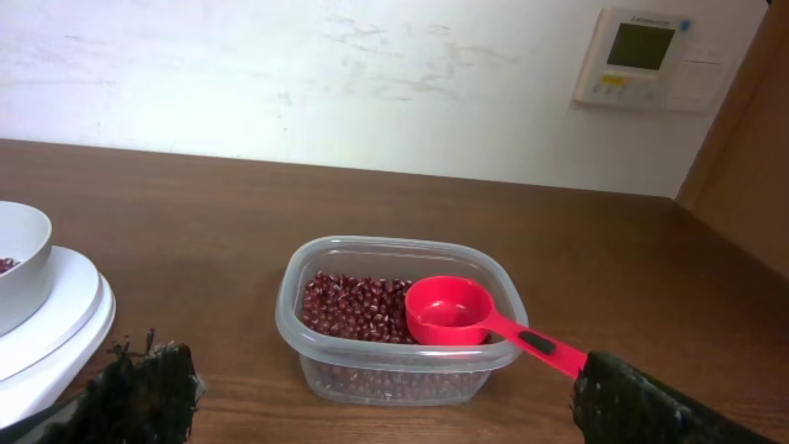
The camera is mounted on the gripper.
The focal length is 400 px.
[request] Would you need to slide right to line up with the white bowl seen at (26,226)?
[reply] nope
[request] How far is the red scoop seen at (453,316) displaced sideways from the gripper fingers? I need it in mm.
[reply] Best guess: 43mm right.
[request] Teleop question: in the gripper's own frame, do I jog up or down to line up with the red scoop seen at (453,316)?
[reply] In gripper coordinates, pointing straight at the red scoop seen at (453,316) requires the gripper to move down.
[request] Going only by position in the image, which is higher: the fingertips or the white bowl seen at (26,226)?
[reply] The white bowl seen at (26,226) is higher in the image.
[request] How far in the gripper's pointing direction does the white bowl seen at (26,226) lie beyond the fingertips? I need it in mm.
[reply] The white bowl seen at (26,226) is 178mm ahead.
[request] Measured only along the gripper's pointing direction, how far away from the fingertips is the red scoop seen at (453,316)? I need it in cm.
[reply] Approximately 16.2cm.
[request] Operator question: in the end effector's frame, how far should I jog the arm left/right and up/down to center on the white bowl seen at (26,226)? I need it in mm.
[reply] It's 257mm left and 47mm down in the gripper's frame.
